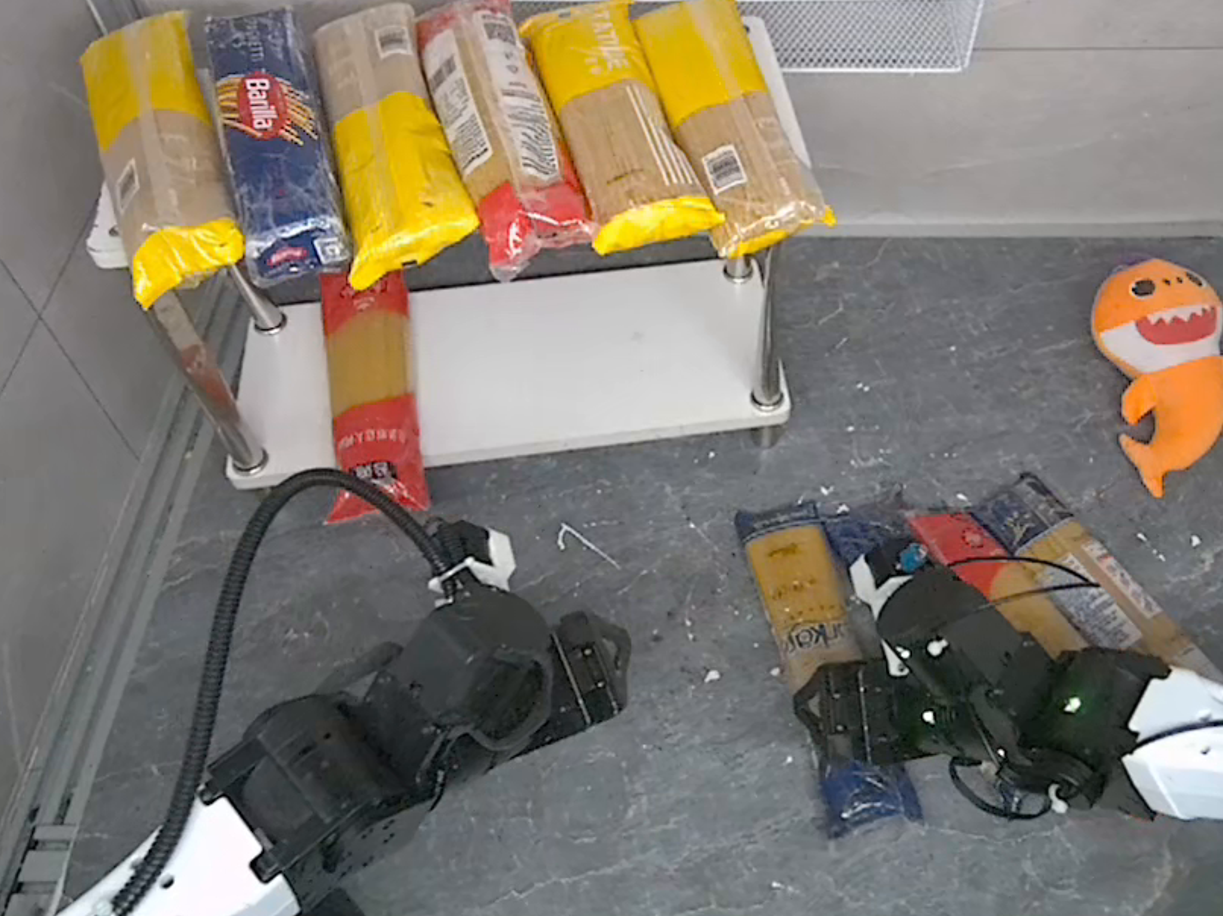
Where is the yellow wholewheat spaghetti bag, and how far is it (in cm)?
(622, 138), 76.2 cm
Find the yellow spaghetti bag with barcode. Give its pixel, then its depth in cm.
(751, 173), 74.0 cm
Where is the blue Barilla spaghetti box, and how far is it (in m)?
(289, 202), 0.709 m
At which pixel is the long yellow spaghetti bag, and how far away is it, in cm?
(179, 226), 69.9 cm
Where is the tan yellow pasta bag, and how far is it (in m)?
(404, 191), 0.729 m
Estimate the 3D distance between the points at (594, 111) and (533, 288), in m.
0.335
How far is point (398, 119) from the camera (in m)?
0.782
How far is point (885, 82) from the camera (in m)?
1.122
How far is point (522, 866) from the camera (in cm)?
81.9
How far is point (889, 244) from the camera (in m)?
1.232
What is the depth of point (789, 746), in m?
0.874
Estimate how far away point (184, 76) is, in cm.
82.1
